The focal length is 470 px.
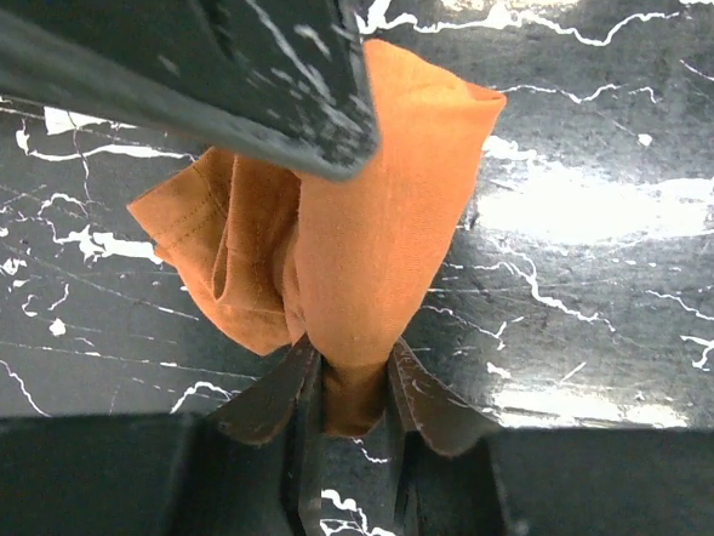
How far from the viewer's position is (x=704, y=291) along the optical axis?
14.6cm

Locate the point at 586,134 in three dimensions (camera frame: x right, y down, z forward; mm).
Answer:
(72, -42, 148)

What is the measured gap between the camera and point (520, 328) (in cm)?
15.6

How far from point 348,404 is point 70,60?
0.100 meters

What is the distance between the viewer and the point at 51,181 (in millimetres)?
178

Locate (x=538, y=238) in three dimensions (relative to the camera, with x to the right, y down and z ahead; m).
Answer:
(0.059, -0.010, 0.153)

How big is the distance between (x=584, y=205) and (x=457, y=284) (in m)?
0.047

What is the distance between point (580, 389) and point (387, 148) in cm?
10.9

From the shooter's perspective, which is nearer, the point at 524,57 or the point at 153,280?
the point at 524,57

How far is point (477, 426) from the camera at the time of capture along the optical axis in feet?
0.247

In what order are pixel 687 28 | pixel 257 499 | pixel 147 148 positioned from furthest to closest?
pixel 147 148, pixel 687 28, pixel 257 499

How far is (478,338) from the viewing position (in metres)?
0.158

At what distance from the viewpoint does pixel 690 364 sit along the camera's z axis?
0.486 ft

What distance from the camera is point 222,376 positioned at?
0.570 ft

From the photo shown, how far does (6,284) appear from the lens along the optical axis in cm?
18.5

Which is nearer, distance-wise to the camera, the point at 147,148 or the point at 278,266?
the point at 278,266

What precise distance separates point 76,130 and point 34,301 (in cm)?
6.8

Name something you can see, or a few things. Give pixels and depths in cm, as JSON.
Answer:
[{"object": "underwear", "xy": [361, 245], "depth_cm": 10.6}]
